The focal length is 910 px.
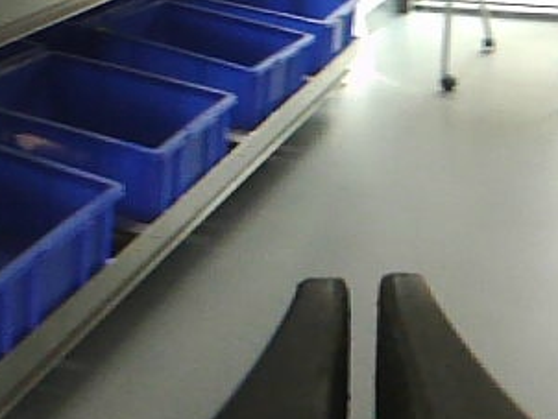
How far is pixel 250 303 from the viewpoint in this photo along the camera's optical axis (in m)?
1.845

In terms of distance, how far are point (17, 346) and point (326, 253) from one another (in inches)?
30.25

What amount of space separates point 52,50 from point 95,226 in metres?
0.655

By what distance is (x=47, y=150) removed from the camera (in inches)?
67.40

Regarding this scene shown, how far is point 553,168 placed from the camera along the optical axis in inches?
95.73

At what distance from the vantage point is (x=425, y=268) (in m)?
1.989

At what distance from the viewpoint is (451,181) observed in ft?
7.774

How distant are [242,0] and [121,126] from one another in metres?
0.880

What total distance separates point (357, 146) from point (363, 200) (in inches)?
13.70

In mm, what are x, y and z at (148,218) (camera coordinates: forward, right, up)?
(1722, -238, -16)

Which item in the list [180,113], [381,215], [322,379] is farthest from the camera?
[381,215]

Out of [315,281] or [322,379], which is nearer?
[322,379]

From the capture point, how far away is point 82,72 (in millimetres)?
1999

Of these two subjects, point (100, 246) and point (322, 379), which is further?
point (100, 246)

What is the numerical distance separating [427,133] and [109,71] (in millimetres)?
1058

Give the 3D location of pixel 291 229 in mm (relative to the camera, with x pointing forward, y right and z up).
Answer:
(2141, 30, -47)

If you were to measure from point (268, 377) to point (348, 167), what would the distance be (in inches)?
93.02

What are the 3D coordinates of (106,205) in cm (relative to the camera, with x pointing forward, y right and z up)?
(152.8, -27.9, 0.8)

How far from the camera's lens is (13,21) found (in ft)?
4.558

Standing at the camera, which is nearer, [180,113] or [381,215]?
[180,113]

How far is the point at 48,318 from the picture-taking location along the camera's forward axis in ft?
4.810

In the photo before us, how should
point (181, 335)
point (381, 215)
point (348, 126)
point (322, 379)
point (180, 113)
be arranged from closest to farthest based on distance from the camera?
point (322, 379), point (181, 335), point (180, 113), point (381, 215), point (348, 126)

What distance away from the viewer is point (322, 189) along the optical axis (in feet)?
7.613
